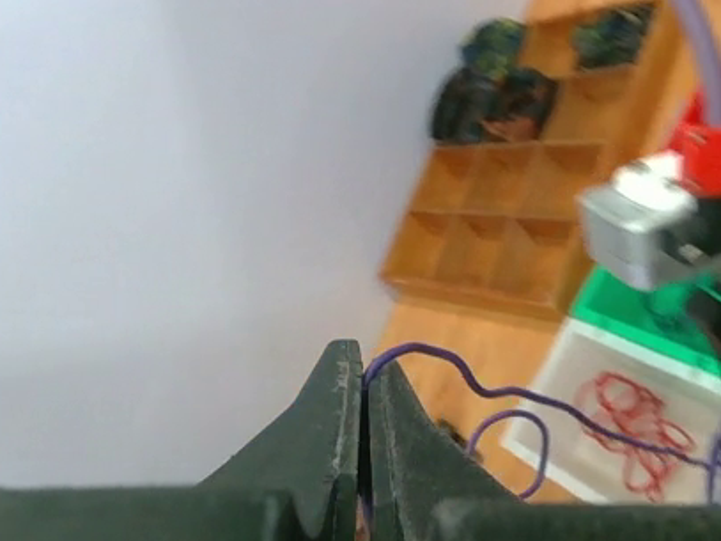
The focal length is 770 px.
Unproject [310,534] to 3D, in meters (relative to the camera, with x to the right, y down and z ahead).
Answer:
(-0.003, 0.015, 0.043)

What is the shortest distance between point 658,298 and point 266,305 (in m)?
0.40

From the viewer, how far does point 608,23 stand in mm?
783

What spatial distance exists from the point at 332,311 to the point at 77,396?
11.51 inches

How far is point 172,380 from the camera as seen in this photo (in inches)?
30.72

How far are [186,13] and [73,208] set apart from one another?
219 millimetres

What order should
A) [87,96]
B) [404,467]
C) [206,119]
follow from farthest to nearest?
[206,119]
[87,96]
[404,467]

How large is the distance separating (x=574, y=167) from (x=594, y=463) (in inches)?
12.11

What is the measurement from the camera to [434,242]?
0.91 m

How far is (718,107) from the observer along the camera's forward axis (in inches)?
8.84

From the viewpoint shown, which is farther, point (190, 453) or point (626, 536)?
point (190, 453)

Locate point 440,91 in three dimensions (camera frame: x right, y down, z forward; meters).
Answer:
(0.098, -0.219, 0.936)

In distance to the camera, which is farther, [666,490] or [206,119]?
[206,119]

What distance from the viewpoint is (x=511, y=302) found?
743 millimetres

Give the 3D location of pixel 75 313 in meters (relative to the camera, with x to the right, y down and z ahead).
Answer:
(-0.267, 0.040, 0.718)

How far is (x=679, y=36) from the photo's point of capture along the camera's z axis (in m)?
0.77

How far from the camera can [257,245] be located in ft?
2.69

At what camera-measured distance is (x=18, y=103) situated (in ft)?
2.20

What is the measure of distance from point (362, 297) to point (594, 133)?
31.8cm

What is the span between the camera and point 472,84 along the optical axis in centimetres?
89.9

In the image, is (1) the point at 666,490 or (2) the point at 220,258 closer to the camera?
(1) the point at 666,490

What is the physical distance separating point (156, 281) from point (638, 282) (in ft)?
1.96

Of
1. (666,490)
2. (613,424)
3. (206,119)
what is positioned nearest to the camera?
(666,490)
